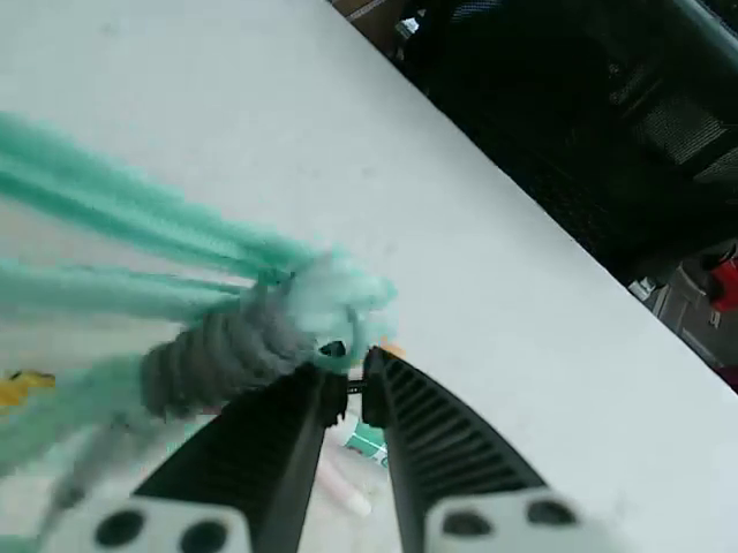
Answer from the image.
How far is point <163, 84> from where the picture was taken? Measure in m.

0.393 m.

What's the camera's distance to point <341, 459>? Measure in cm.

31.8 cm.

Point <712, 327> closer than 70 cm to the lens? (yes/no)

No.

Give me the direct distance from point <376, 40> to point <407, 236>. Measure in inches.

45.9 in.

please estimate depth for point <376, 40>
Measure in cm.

141.5 cm.

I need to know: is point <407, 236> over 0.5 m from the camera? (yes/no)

No.

